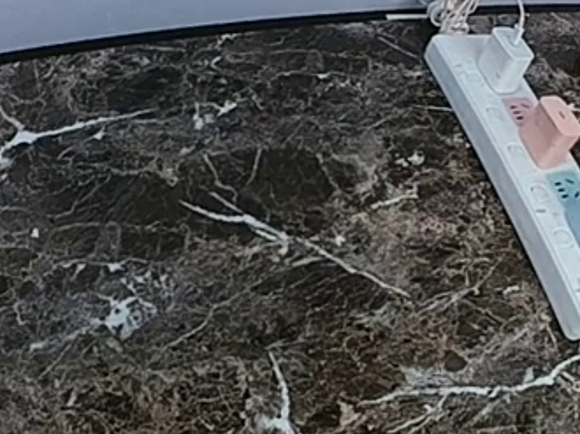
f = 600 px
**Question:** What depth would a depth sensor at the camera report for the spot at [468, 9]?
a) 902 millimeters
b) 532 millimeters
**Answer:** b

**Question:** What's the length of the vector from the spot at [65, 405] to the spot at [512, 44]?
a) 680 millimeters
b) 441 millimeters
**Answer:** b

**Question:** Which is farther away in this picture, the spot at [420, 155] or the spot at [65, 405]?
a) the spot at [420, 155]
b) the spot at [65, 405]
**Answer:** a

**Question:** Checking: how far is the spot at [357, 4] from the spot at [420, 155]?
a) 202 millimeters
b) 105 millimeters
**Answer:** a

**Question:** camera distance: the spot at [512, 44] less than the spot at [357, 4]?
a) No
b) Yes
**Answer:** b

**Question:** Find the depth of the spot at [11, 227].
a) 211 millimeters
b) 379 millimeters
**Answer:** b

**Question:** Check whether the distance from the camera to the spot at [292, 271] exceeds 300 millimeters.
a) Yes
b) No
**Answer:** a

